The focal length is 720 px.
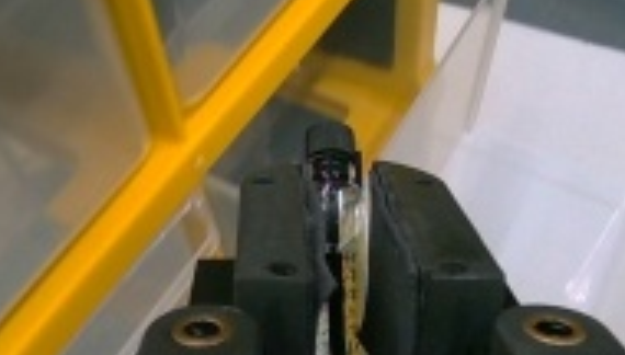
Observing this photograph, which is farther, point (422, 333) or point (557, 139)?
point (557, 139)

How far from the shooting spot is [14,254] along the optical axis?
0.13 meters

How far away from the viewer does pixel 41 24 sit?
4.58 inches

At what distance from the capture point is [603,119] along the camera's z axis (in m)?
0.24

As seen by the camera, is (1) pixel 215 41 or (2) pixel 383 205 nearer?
(2) pixel 383 205

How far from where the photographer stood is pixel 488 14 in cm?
22.1

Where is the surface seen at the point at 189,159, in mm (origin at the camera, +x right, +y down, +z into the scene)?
(-27, -4, 158)

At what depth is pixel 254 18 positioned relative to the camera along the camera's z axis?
0.17 metres

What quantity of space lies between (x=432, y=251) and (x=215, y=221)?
9.8cm

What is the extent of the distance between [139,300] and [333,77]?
15.6 cm

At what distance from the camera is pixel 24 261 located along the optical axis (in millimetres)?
130

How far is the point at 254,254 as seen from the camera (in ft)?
0.27

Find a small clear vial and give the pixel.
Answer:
(337,307)

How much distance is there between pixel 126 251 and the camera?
14.7cm

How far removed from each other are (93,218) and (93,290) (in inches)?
0.58

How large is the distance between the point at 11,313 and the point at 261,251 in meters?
0.07

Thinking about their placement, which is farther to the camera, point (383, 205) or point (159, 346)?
point (383, 205)

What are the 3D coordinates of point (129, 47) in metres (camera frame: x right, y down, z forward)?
(-0.034, -0.024, 0.135)
